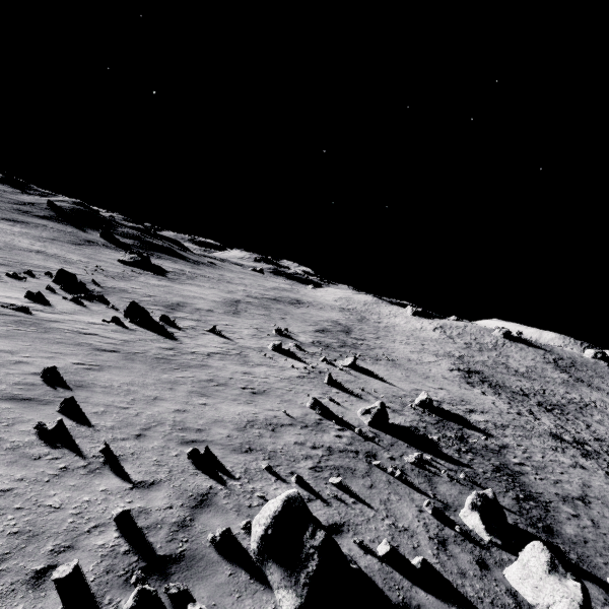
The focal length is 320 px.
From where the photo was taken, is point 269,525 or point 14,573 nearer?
point 14,573

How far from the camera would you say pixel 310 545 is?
4879 mm

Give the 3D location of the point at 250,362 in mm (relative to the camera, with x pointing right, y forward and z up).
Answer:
(-3429, 20291, -3731)

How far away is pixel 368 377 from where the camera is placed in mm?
26539

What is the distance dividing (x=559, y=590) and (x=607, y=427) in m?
42.6

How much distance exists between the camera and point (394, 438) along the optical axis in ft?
50.1

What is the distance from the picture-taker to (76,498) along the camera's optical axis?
527 centimetres

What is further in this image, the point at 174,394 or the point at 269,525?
the point at 174,394

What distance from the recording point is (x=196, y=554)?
16.5ft

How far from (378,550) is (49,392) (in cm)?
909

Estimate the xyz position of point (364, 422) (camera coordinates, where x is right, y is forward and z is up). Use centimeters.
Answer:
(300, 1607, -594)

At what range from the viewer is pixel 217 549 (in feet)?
17.4

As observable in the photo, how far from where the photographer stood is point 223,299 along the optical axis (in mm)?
47687

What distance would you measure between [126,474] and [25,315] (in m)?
14.1

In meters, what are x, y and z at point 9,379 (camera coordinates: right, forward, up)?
(-7.87, 8.51, -2.01)

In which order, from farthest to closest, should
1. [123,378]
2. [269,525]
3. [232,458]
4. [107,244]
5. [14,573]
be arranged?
[107,244] → [123,378] → [232,458] → [269,525] → [14,573]

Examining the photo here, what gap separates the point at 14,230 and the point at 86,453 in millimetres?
67621

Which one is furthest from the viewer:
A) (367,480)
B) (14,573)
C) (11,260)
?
(11,260)

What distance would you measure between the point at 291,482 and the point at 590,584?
8.65m

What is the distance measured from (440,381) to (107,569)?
3516 centimetres

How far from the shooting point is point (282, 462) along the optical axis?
9.33 metres

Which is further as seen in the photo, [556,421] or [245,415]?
[556,421]

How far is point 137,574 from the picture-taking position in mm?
4176
